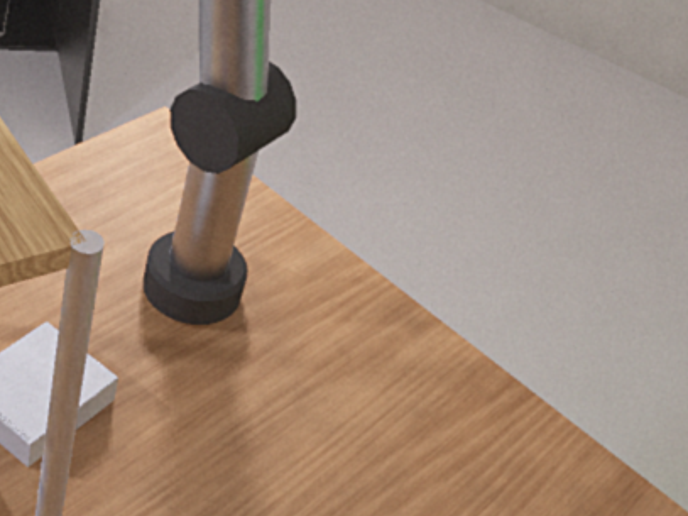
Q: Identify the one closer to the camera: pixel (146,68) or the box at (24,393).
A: The box at (24,393).
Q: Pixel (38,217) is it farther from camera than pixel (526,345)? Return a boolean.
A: False
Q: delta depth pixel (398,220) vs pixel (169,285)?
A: 4.6 ft.
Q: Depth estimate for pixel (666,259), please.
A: 7.9 ft.
